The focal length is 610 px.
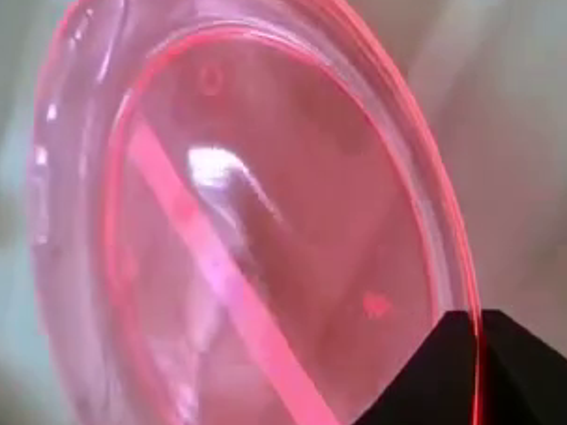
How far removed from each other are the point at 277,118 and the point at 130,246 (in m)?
0.069

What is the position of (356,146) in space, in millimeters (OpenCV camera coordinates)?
(17, -15, 140)

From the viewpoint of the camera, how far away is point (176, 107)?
174 mm

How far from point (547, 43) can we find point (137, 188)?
0.123 m

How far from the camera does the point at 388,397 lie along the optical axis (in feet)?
0.226

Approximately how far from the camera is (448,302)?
131 mm

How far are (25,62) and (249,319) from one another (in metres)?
0.116

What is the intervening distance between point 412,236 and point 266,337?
54mm

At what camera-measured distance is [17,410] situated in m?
0.257

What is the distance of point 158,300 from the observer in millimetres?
190

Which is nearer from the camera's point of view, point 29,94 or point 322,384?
point 322,384

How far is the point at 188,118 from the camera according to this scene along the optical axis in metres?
0.172

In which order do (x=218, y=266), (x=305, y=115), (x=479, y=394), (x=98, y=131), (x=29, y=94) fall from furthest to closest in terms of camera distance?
1. (x=29, y=94)
2. (x=98, y=131)
3. (x=218, y=266)
4. (x=305, y=115)
5. (x=479, y=394)

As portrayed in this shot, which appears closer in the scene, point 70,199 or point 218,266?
point 218,266

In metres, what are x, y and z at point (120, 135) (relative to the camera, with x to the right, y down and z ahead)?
(-0.045, -0.022, 0.190)

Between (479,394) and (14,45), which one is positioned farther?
(14,45)

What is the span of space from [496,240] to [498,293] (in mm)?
12

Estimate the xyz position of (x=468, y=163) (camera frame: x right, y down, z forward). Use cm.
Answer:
(3.9, -1.0, 12.5)

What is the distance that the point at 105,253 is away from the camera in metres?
0.202

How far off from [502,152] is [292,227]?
0.188ft

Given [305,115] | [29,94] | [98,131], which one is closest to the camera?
[305,115]

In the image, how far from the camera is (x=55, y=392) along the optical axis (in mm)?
239

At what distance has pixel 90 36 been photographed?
186 mm
